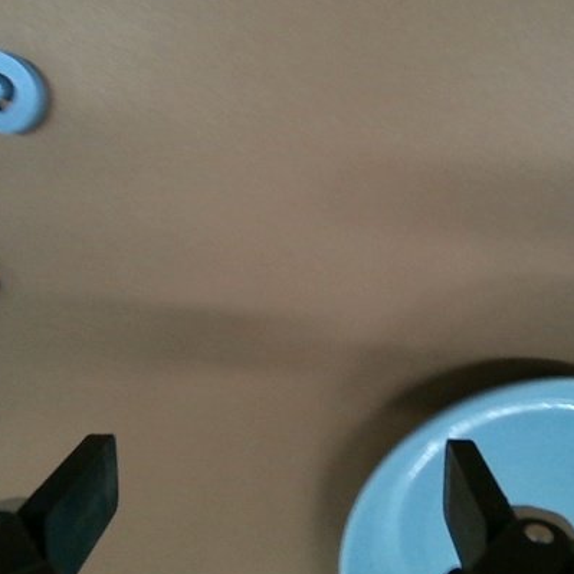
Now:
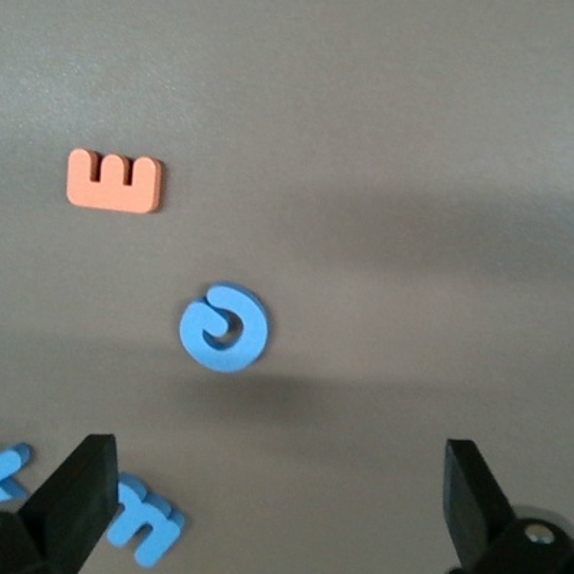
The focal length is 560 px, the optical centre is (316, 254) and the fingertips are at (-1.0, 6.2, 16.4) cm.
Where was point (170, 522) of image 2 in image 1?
out of view
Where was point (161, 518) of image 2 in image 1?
out of view
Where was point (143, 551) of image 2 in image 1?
out of view
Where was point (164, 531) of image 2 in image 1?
out of view
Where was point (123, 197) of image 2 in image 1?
out of view
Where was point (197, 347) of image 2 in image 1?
out of view
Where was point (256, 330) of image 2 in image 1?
[30, 95]
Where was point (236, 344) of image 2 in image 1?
[11, 108]
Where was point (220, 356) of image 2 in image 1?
out of view
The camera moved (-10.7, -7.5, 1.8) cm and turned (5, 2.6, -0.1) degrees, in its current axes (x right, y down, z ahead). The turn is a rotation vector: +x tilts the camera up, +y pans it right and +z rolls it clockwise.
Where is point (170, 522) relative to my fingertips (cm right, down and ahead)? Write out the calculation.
In image 1: out of view, so can't triangulate
Depth by eye ≈ 22.0 cm
Right of the camera = (x - centre x) · depth / focal length = (170 - 316) · 22.0 / 560 = -5.7 cm
Down from the camera = (y - centre y) · depth / focal length = (522 - 254) · 22.0 / 560 = 10.5 cm
From the fingertips = (right, down, depth) - fingertips = (-5.7, 10.5, 22.0) - (-1.0, 6.2, 16.4) = (-4.7, 4.3, 5.6) cm
If I closed now, would that point be between the fingertips? no
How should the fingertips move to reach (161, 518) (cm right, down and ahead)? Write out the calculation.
In image 1: out of view, so can't triangulate
Depth by eye ≈ 22.0 cm
Right of the camera = (x - centre x) · depth / focal length = (161 - 316) · 22.0 / 560 = -6.1 cm
Down from the camera = (y - centre y) · depth / focal length = (518 - 254) · 22.0 / 560 = 10.4 cm
From the fingertips = (right, down, depth) - fingertips = (-6.1, 10.4, 22.0) - (-1.0, 6.2, 16.4) = (-5.1, 4.2, 5.6) cm
If I closed now, would that point be between the fingertips? no
